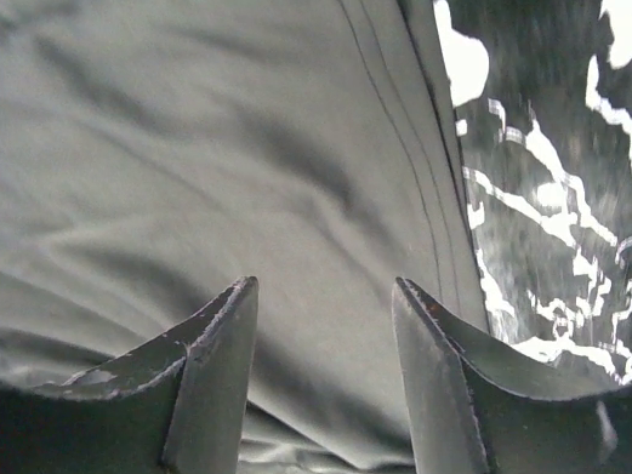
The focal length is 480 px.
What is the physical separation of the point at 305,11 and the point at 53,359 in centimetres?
34.5

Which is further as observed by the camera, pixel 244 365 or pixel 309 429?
pixel 309 429

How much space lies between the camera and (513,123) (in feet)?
0.508

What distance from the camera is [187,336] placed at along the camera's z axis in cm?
9.8

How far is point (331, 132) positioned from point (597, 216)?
0.329ft

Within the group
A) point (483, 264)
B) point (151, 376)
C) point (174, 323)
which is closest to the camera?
point (151, 376)

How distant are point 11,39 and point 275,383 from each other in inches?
8.73

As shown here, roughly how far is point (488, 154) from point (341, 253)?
79mm

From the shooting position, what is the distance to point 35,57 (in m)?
0.202

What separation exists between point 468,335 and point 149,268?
8.25 inches

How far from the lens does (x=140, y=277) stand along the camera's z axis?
10.76 inches

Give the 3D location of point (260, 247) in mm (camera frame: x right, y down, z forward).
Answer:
(-27, 5, 228)

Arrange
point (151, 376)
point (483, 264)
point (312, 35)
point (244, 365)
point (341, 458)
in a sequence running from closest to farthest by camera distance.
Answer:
point (151, 376), point (244, 365), point (312, 35), point (483, 264), point (341, 458)

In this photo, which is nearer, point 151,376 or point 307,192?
point 151,376

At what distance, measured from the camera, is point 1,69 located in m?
0.212

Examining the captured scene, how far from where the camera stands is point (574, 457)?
0.157ft

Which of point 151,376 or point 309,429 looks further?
point 309,429

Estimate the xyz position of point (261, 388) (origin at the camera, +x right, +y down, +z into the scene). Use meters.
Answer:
(-0.034, 0.093, 0.295)

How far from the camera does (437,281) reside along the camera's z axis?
0.675 feet

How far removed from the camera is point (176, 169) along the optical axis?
8.43 inches

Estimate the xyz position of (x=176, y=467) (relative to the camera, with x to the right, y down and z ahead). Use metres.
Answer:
(-0.021, 0.035, 0.074)

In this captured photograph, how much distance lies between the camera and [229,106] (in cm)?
18.6

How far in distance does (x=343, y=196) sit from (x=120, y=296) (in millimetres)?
171
